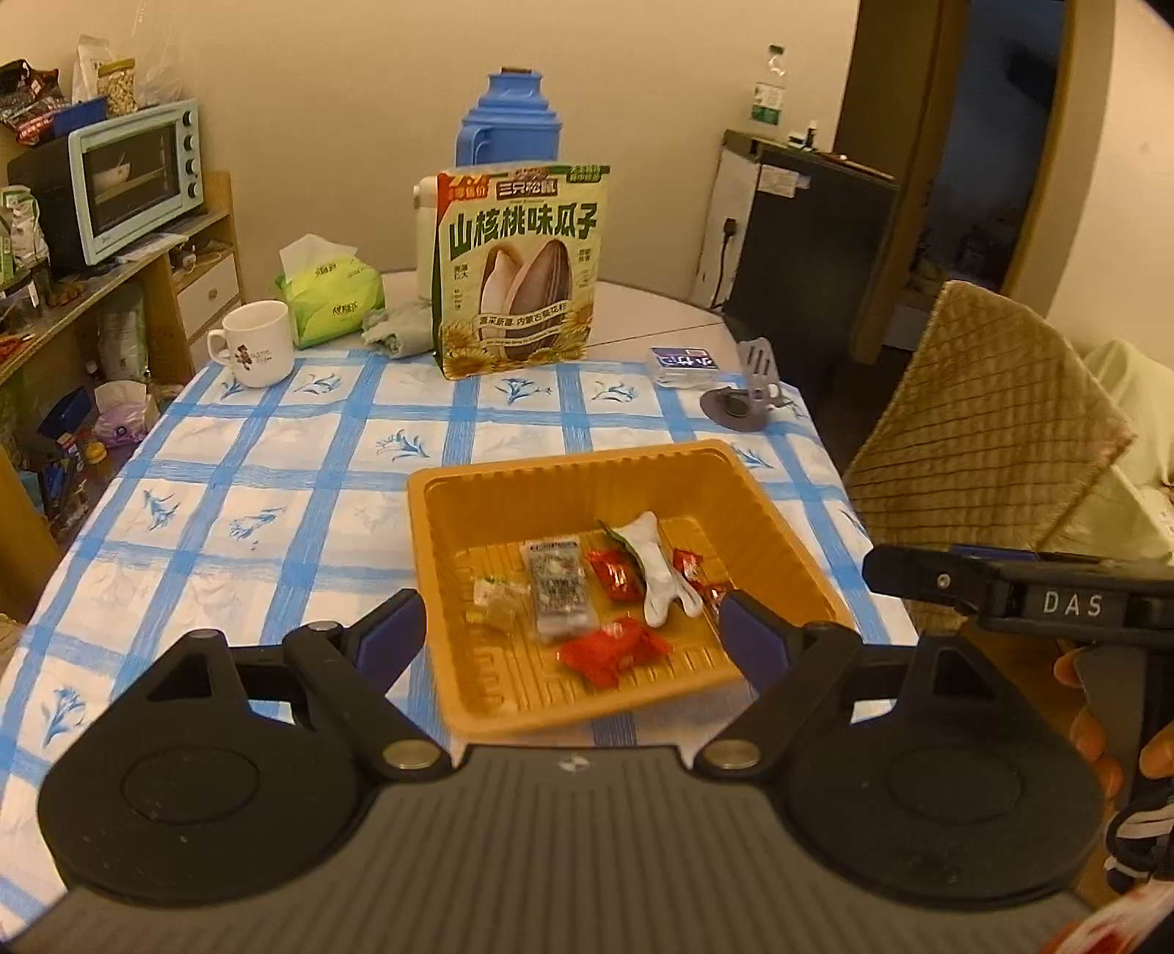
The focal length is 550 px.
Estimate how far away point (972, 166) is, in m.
2.700
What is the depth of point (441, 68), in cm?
96.0
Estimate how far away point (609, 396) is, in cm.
63.3
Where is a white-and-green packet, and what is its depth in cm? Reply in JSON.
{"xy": [661, 569], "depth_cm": 40.4}
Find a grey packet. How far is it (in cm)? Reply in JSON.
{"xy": [558, 588], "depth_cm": 38.6}
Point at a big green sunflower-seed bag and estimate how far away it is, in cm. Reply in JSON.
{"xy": [518, 272], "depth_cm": 57.2}
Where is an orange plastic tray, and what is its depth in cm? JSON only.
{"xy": [470, 507], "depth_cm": 41.7}
